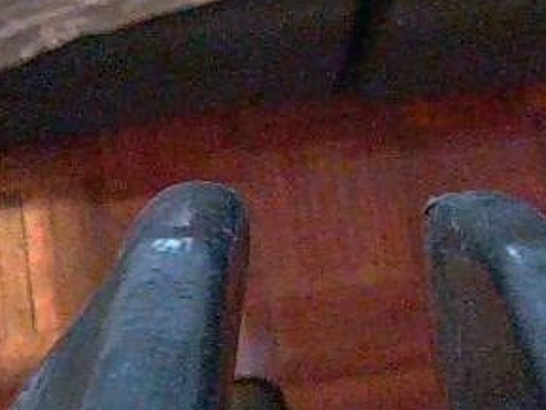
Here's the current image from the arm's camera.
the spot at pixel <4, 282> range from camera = 69.7 centimetres
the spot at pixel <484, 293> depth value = 7.6 centimetres
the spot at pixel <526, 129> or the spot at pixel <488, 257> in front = the spot at pixel <488, 257>
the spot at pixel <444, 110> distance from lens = 71.7 centimetres
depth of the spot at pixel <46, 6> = 40.4 centimetres
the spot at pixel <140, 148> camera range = 71.0 centimetres
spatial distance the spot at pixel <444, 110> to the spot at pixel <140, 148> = 29.4 centimetres
